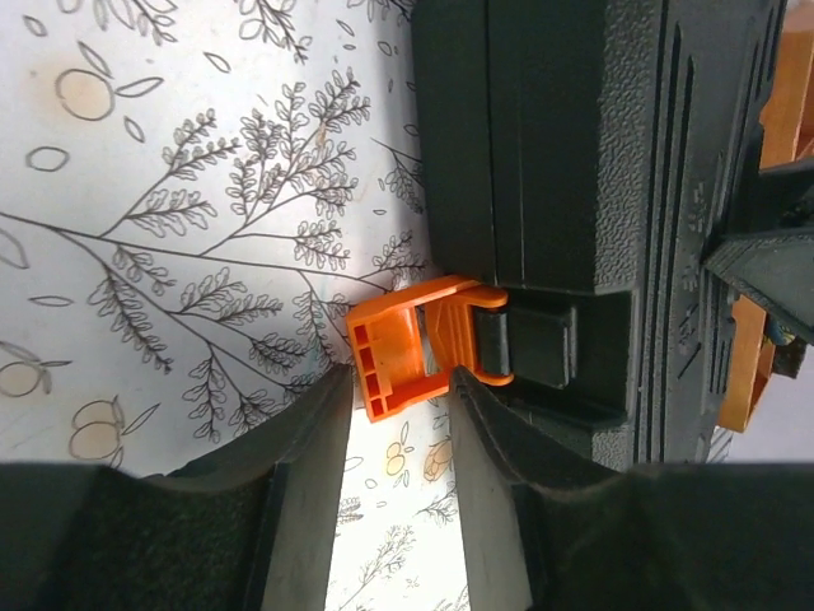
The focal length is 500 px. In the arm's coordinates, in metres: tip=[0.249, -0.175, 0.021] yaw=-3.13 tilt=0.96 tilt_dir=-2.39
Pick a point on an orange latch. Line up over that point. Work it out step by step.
Orange latch: pixel (383, 325)
Where the gripper would land: (386, 369)
Gap right in the picture: about 0.001 m
Gap up in the picture: about 0.014 m
Picture right, in the arm's axes = (cos(yaw), sin(yaw)) = (cos(-3.13), sin(-3.13)) = (-1.000, -0.012)
Picture up, in the arm's axes = (-sin(yaw), cos(yaw)) = (0.012, -1.000)
Move = gap right * picture right + gap up * picture up = 0.001 * (-1.000, -0.012) + 0.014 * (0.012, -1.000) = (-0.001, -0.014) m
Goal = tip + move = (0.249, -0.175) + (-0.001, -0.014) = (0.248, -0.189) m
Distance to move = sqrt((-0.001)^2 + (-0.014)^2) = 0.014 m
Already lined up (within 0.02 m)? 0.014 < 0.02, so yes
